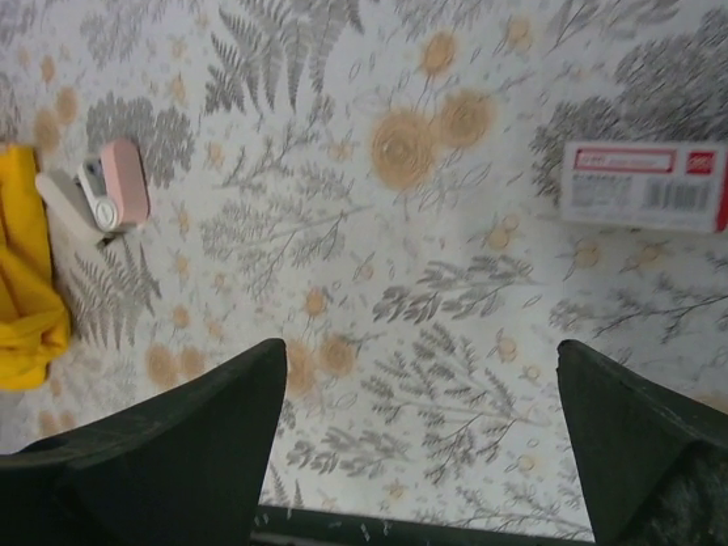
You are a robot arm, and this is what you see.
**Question:** How far should you strafe to line up with the box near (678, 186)? I need it in meters.
**Answer:** Right by 0.111m.

**Question:** Suppose you drive the end effector forward by 0.071m. Would you still come up short of the box? Return a boolean.
**Answer:** True

